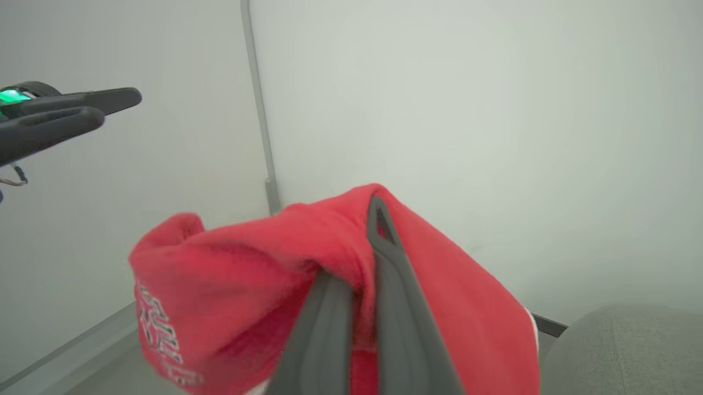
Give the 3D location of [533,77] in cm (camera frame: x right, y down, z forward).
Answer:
(34.0, -26.9, 51.9)

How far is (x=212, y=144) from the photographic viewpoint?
32.98 inches

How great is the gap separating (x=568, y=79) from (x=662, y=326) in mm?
422

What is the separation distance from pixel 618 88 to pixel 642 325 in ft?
1.276

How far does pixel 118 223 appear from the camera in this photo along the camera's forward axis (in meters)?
0.658

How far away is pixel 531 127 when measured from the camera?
0.553m

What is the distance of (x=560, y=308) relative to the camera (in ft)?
2.229

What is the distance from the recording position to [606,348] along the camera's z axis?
1.131 feet

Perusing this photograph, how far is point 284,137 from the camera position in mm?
959

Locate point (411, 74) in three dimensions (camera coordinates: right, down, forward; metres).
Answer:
(0.132, -0.338, 0.646)

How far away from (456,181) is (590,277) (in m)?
0.370

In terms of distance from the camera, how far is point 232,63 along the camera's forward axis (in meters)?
0.847

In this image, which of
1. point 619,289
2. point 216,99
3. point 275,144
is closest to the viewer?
point 619,289

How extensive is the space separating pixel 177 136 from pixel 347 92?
0.487 metres

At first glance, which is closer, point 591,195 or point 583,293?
point 591,195

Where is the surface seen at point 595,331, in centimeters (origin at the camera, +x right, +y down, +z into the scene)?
(34.4, 16.4, 38.2)

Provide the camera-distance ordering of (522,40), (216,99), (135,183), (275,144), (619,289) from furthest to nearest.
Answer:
1. (275,144)
2. (216,99)
3. (135,183)
4. (619,289)
5. (522,40)

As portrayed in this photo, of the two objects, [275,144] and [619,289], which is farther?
[275,144]

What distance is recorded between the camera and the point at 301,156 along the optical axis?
94.6 cm

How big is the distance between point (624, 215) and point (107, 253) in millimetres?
1148

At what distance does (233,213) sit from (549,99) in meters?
0.928

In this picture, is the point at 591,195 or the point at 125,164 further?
the point at 125,164

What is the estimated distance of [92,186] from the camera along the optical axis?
60.4 centimetres
